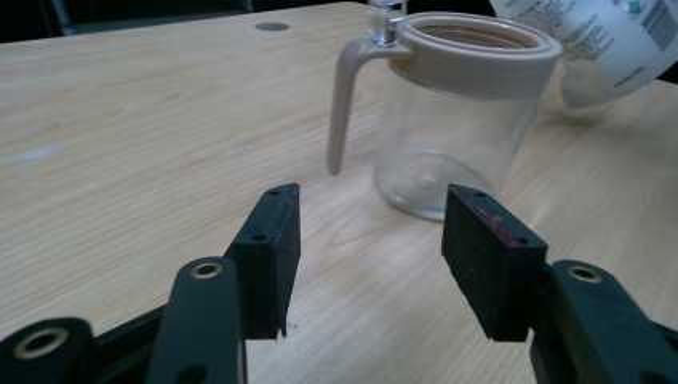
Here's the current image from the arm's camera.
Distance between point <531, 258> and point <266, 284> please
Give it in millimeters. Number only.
57
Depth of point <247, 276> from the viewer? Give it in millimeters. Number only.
76
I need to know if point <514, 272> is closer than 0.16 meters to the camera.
Yes
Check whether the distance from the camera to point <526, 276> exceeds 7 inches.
No
